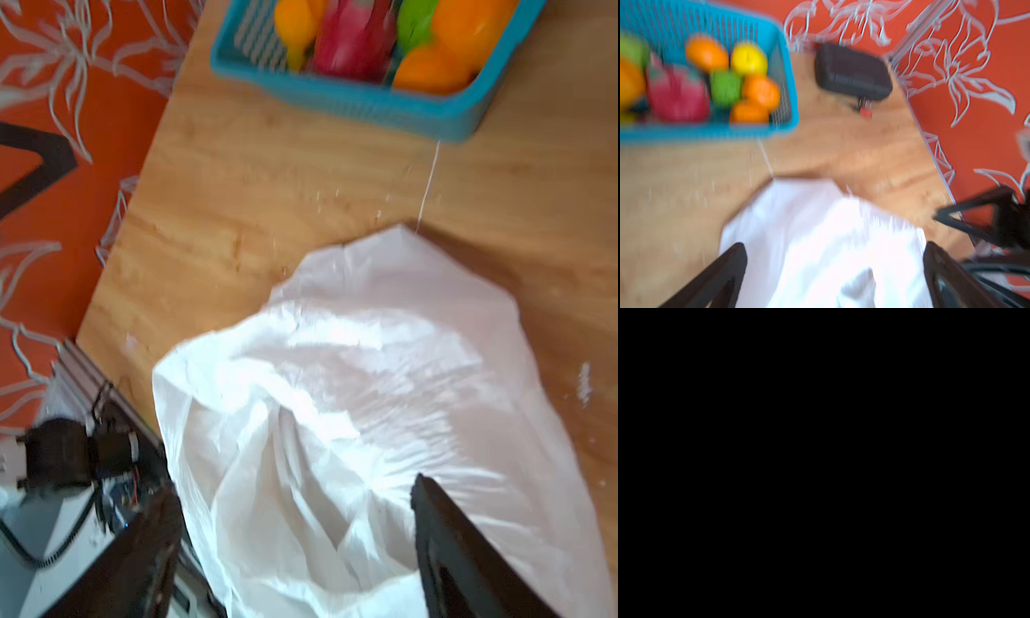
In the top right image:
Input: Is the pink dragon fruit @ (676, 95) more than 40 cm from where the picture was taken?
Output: Nope
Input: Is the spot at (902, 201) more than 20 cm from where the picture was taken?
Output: Yep
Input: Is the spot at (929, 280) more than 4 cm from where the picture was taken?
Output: Yep
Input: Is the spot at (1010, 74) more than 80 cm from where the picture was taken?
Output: Nope
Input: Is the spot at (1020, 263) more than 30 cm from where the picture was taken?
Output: Nope
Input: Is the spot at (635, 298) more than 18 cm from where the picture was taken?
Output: Yep
